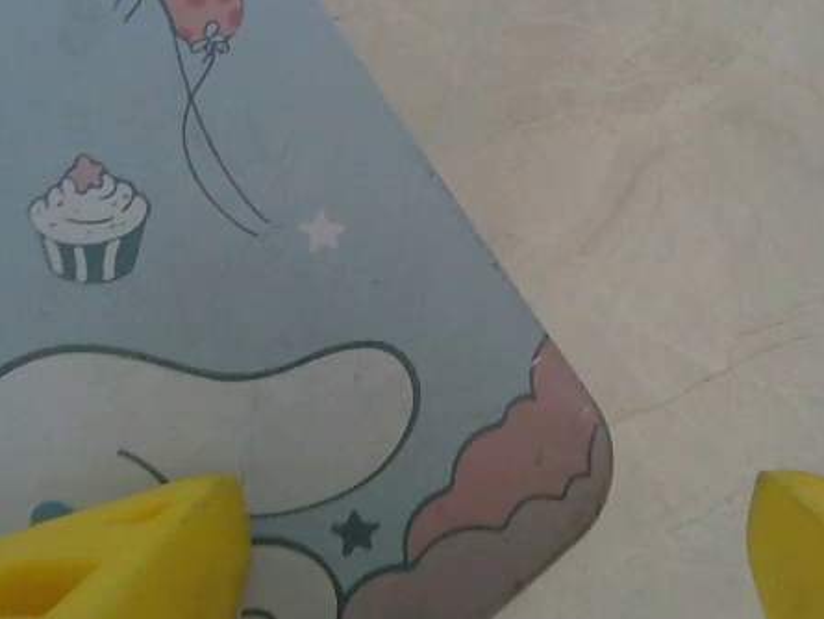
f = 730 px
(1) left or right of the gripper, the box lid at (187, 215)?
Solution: Aligning the TCP with the box lid at (187, 215) requires a shift to the left.
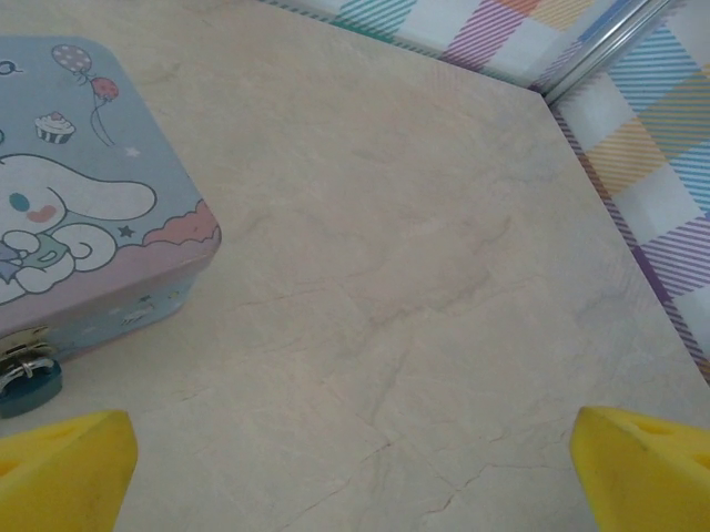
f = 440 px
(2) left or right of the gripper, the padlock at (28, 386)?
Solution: Aligning the TCP with the padlock at (28, 386) requires a shift to the left.
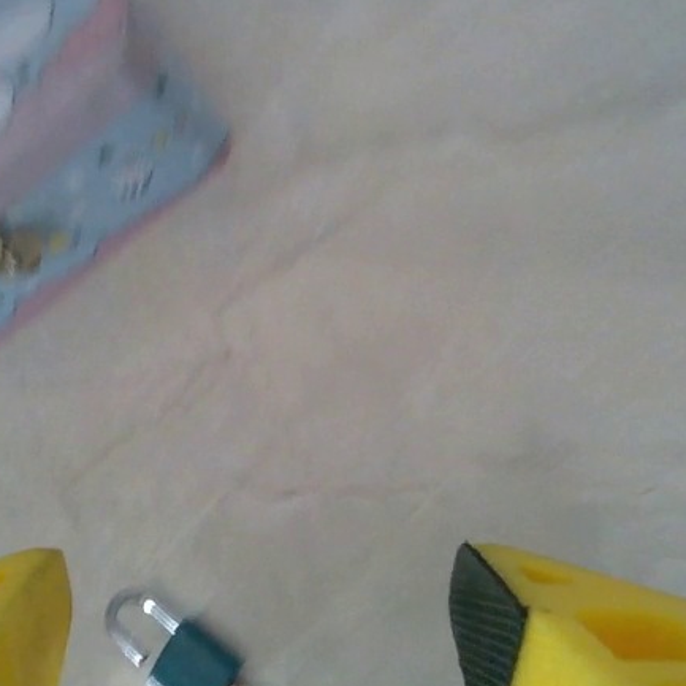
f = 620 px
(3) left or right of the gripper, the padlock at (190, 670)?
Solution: Aligning the TCP with the padlock at (190, 670) requires a shift to the left.
